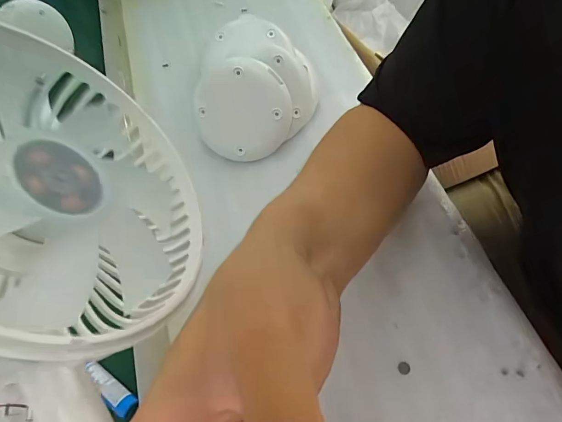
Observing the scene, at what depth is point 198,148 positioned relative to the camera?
423 mm

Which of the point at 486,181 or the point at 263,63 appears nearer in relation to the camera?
the point at 263,63

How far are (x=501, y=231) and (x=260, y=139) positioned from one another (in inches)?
15.04

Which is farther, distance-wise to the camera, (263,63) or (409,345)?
(263,63)

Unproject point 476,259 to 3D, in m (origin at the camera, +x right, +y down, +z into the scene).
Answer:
(0.182, 0.045, 0.338)

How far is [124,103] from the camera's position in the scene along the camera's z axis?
18.0 cm

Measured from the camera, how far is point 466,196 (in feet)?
1.757

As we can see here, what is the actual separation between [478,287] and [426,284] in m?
0.046

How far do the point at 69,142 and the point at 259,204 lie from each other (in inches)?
11.49

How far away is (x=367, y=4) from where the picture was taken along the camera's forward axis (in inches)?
30.31

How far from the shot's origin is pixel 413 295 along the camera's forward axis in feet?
1.035

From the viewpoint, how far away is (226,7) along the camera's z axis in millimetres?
597

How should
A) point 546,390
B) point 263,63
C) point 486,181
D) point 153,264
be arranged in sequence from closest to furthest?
point 153,264 < point 546,390 < point 263,63 < point 486,181

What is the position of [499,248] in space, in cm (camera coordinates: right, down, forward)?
(31.7, 5.4, 52.9)

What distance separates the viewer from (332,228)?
0.592ft

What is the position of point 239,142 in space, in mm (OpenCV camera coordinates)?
(-47, -77, 407)

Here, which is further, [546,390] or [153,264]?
[546,390]

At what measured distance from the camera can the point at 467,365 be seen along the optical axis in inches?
11.76

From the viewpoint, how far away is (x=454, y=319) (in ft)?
1.019

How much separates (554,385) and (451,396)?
7.6 cm

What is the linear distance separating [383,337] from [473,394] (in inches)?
3.16

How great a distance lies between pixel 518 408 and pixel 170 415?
290 millimetres

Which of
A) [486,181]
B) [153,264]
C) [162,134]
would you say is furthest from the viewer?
[486,181]
